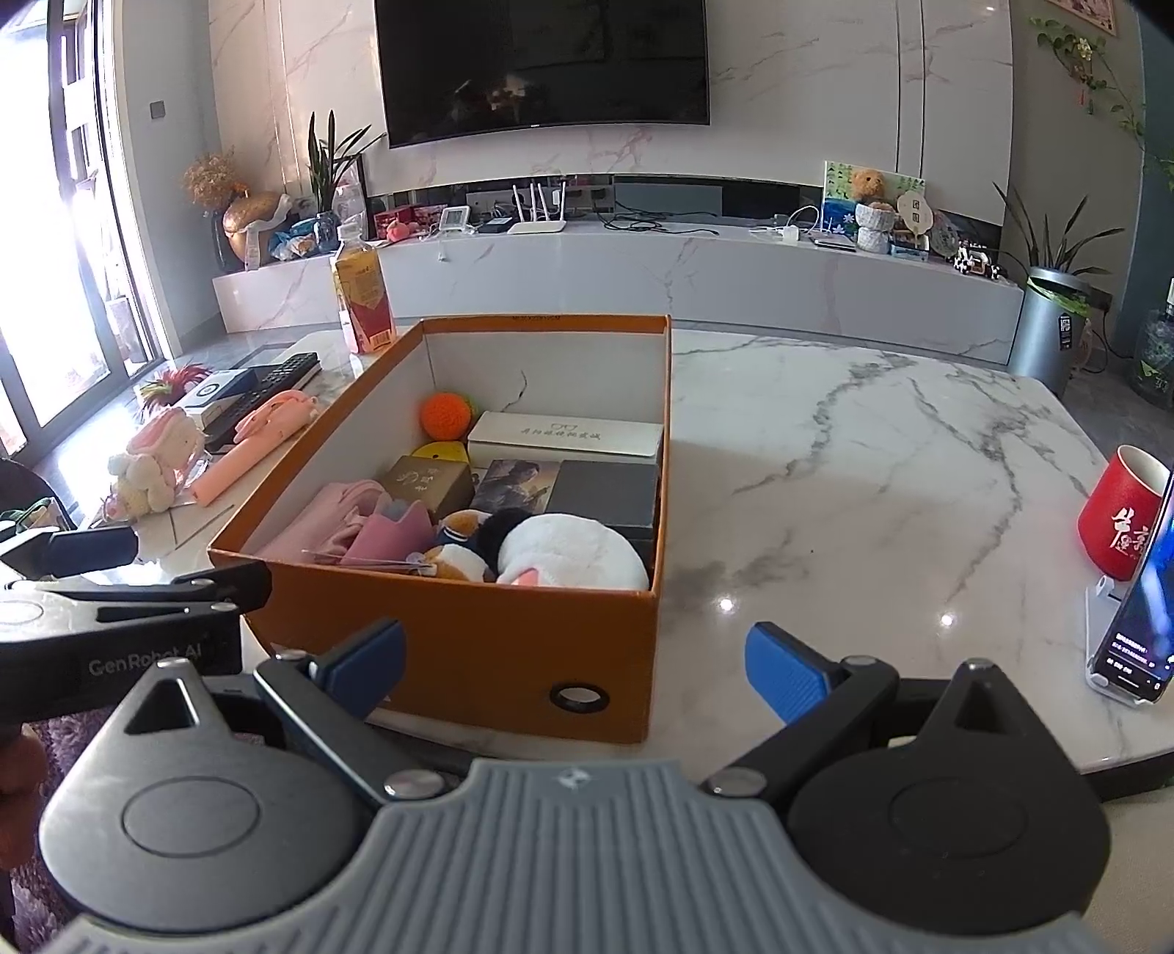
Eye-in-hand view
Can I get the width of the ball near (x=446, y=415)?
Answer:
46 mm
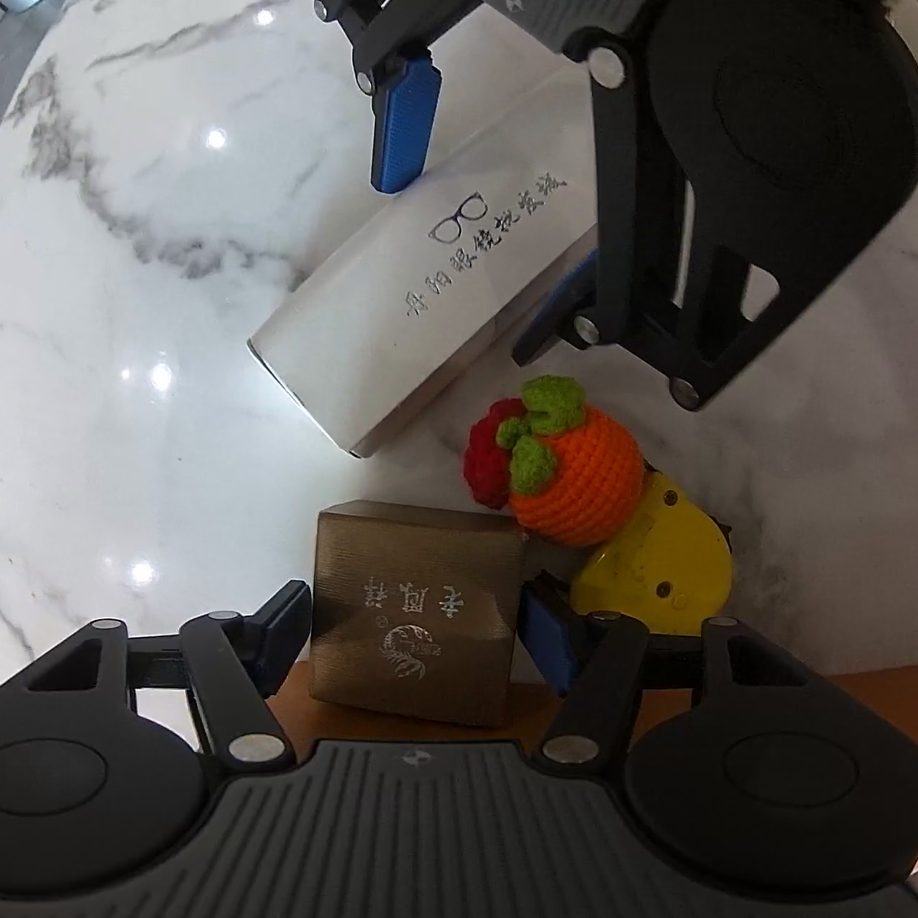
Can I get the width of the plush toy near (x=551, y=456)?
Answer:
51 mm
